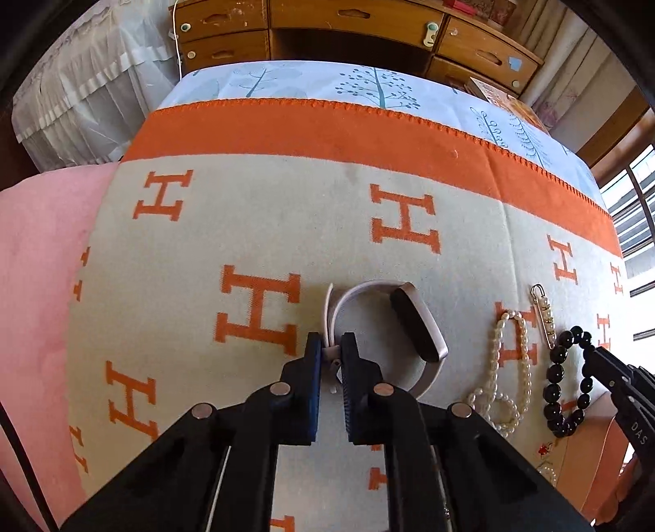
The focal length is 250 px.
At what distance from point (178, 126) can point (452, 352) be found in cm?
28.3

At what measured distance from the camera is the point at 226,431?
0.212 feet

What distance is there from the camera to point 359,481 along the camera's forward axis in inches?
4.22

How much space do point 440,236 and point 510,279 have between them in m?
0.07

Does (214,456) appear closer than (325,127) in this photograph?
Yes

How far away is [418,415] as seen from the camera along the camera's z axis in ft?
0.21

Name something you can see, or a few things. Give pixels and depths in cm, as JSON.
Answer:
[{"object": "smartwatch", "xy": [414, 323], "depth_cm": 12.5}, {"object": "patterned blanket", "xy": [287, 229], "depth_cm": 14.6}]

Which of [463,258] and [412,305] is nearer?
[412,305]

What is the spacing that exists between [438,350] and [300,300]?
0.256 feet

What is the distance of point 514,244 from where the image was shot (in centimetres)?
15.5

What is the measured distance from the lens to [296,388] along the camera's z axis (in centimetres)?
8.1

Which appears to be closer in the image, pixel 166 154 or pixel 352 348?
pixel 352 348

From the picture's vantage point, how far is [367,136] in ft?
0.57

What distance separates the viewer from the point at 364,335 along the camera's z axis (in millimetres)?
132

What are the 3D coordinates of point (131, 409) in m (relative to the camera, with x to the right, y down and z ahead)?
(-0.124, 0.084, 0.108)

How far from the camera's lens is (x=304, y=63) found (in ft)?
0.69

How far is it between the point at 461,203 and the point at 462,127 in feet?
0.35

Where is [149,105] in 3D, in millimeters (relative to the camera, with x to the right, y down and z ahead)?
(-668, -651, 601)
